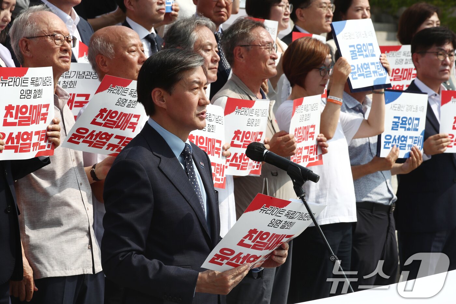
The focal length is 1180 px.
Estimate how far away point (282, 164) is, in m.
5.363
